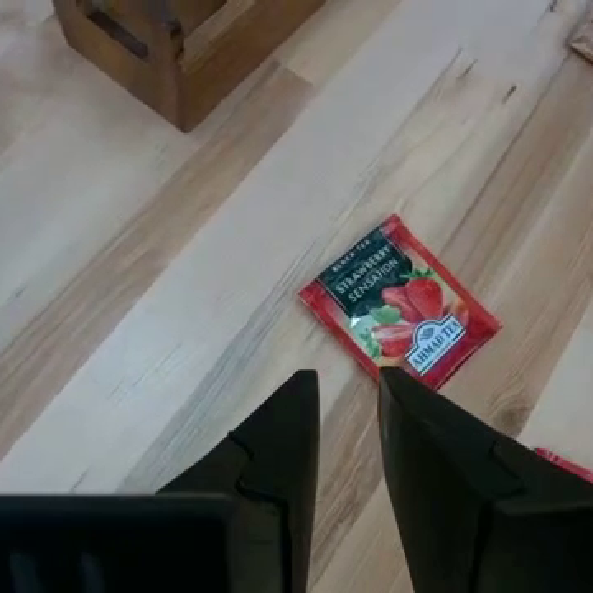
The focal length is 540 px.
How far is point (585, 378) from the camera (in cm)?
25.7
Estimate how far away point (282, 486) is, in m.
0.062
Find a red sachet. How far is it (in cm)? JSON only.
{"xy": [386, 297], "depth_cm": 25.0}
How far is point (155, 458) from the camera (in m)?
0.219
